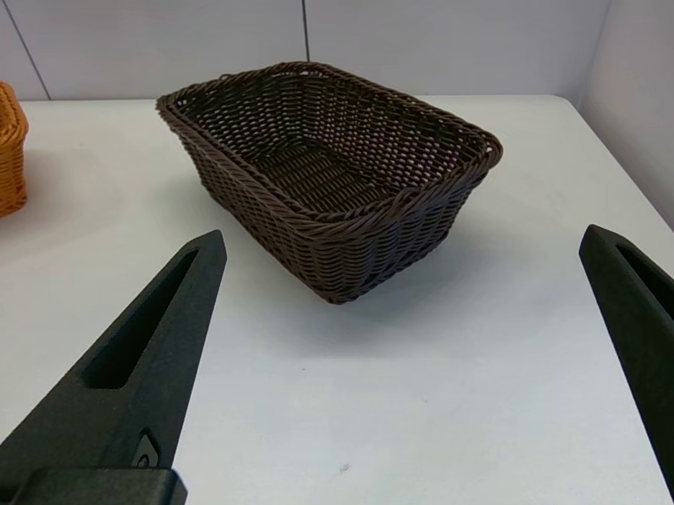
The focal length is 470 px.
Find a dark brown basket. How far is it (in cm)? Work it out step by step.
Position in the image: (344, 168)
Endpoints: (249, 232), (371, 82)
Size in pixels = sqrt((371 - 249)^2 + (232 - 82)^2) = 193 px
Physical size ≈ 19.6 cm
Depth = focal length * physical size / size in pixels = 470 * 19.6 / 193 = 47.7 cm
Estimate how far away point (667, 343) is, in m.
0.087
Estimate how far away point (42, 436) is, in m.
0.068
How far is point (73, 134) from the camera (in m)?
0.658
